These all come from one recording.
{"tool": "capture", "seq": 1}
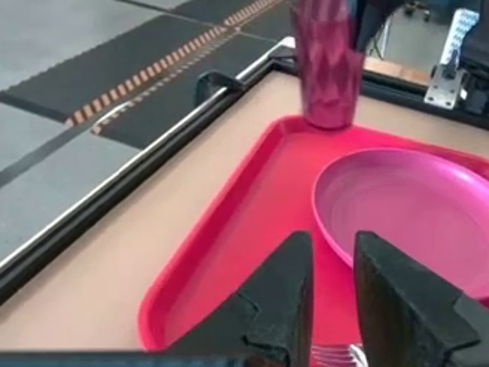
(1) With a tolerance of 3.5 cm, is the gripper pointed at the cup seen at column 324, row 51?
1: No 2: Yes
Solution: 2
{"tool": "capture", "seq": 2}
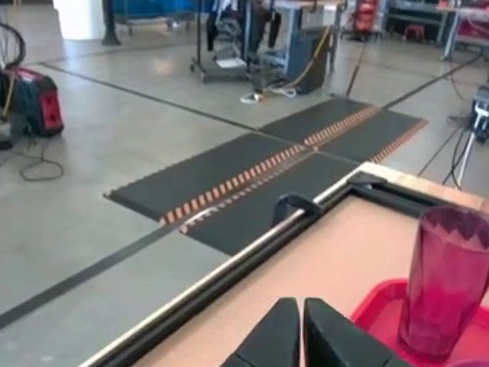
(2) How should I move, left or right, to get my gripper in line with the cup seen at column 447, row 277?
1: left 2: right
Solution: 2
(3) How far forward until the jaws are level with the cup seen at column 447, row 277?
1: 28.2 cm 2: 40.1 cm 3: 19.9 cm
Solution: 1
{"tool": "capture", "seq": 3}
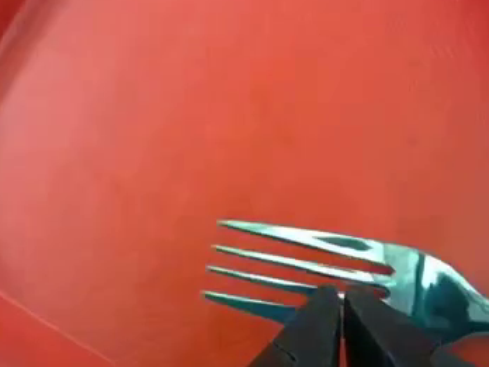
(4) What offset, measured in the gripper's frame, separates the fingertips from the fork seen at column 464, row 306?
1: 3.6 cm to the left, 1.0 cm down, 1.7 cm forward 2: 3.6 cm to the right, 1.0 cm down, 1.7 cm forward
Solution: 2
